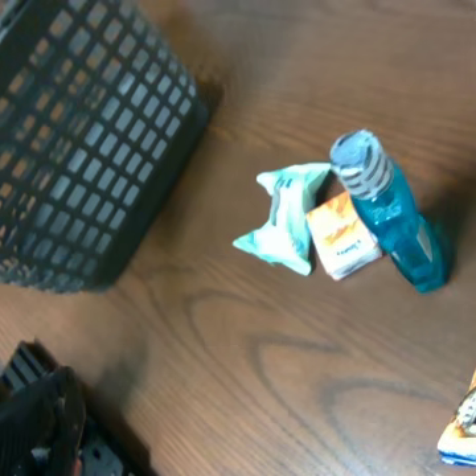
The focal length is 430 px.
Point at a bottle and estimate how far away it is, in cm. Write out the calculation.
Pixel: (372, 177)
Opposite edges: (366, 226), (413, 198)
Span in pixels = √((413 - 366)² + (226 - 198)²) = 55 px
Physical span ≈ 3.5 cm
Depth = focal length · physical span / span in pixels = 430 · 3.5 / 55 = 27.4 cm
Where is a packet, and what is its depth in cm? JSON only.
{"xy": [275, 243], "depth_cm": 43.3}
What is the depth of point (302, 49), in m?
0.594
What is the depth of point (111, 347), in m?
0.539
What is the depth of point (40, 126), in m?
0.439
